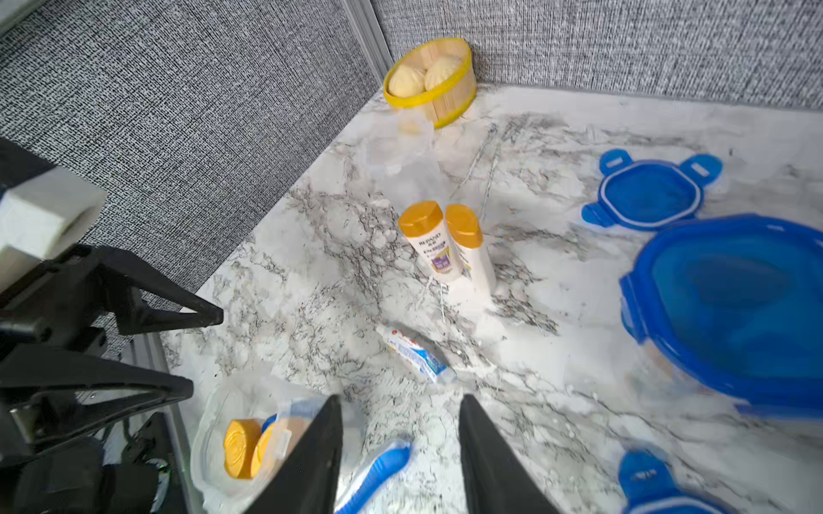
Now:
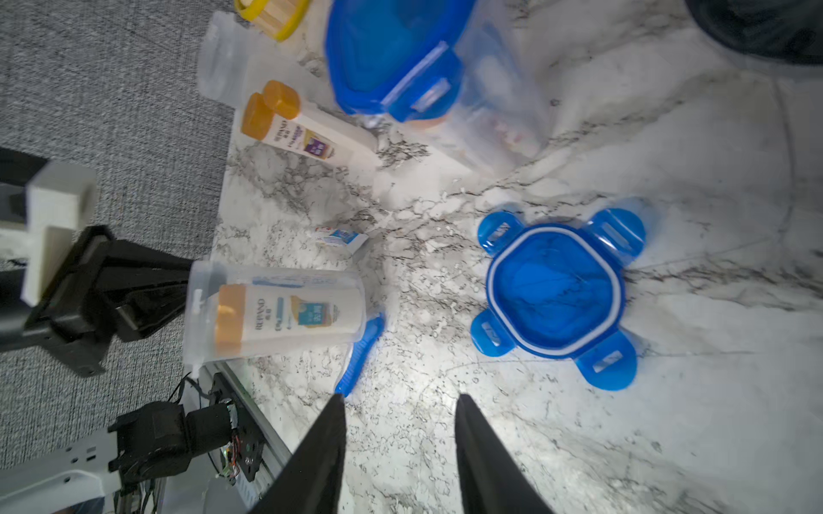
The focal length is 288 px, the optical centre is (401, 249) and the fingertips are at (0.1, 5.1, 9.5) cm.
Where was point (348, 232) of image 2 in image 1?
[436, 359]
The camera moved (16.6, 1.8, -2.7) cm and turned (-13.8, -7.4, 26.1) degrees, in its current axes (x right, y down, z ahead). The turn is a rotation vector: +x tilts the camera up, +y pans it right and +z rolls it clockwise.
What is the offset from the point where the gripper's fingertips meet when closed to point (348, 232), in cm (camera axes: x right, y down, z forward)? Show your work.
In image 1: (436, 359)
Lens distortion: small
With the camera's turn undone = (436, 359) rotated by (13.8, 7.4, -26.1) degrees = (500, 256)
Parallax in x = 500 − 348 = 152 px
Pixels from centre = 500 − 401 = 99 px
Depth = (focal length × move right − pixels from centre × move ahead) / parallax = (288 × 16.6 − 99 × (-2.7)) / 152 = (4780.8 − (-267.3)) / 152 = 5048.1 / 152 = 33.2 cm
Right of the camera ≈ -6.1 cm
Down from the camera ≈ -1.8 cm
Offset = (right, down, depth) − fingertips = (-6.1, -1.8, 33.2) − (0.1, 5.1, 9.5) = (-6.2, -6.9, 23.7) cm
Is that point where the fingertips would close? no
